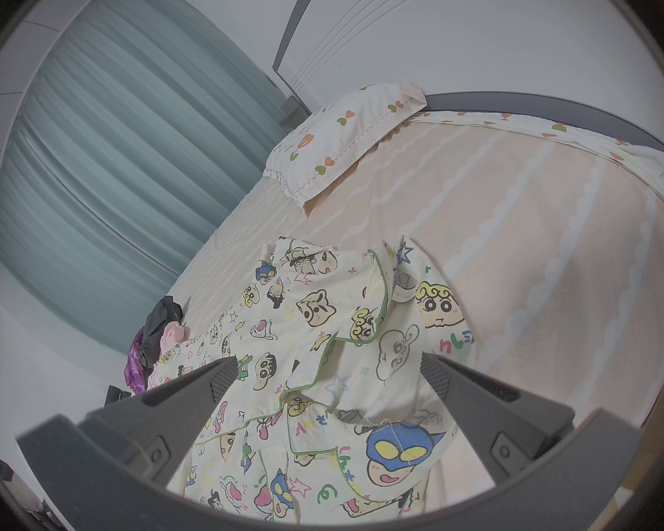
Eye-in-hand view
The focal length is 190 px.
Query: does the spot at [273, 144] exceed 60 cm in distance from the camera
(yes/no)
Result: Yes.
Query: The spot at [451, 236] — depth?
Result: 18.5 cm.
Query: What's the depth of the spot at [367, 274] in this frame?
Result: 19.0 cm.
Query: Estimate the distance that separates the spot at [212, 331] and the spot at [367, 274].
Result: 37.3 cm.
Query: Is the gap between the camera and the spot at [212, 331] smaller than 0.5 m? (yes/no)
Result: Yes.
